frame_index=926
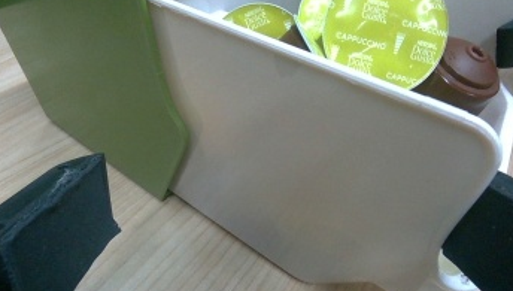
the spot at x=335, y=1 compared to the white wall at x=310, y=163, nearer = The white wall at x=310, y=163
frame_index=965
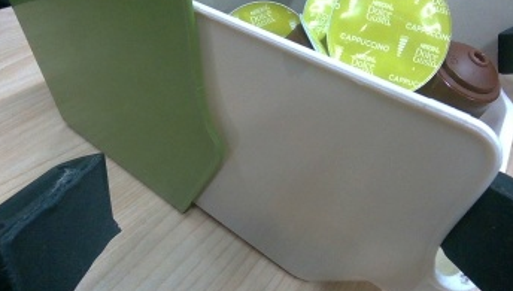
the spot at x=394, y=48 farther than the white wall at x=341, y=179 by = 4.9cm
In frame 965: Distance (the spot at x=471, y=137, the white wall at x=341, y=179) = 3.2cm
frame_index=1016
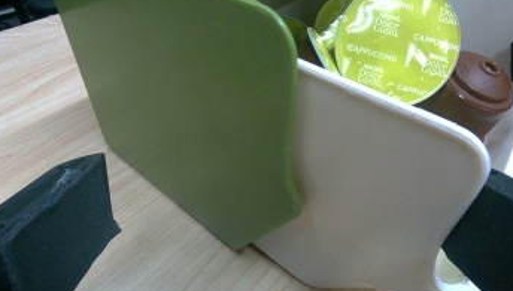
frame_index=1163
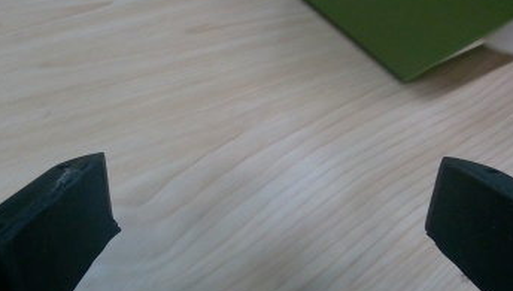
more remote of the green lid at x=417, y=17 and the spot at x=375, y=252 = The green lid at x=417, y=17
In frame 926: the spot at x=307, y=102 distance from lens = 8.0cm
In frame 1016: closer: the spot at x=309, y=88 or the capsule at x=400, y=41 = The spot at x=309, y=88
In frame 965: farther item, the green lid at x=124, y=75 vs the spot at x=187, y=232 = The spot at x=187, y=232
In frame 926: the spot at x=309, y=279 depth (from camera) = 14.8cm
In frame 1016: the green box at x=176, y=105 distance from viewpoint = 13.0cm
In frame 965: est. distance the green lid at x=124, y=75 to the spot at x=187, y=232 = 8.5cm
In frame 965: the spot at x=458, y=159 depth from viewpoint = 6.5cm
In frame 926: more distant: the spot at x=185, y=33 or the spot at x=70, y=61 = The spot at x=70, y=61
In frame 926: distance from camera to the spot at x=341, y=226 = 9.9cm
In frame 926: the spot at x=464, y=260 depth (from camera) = 7.5cm
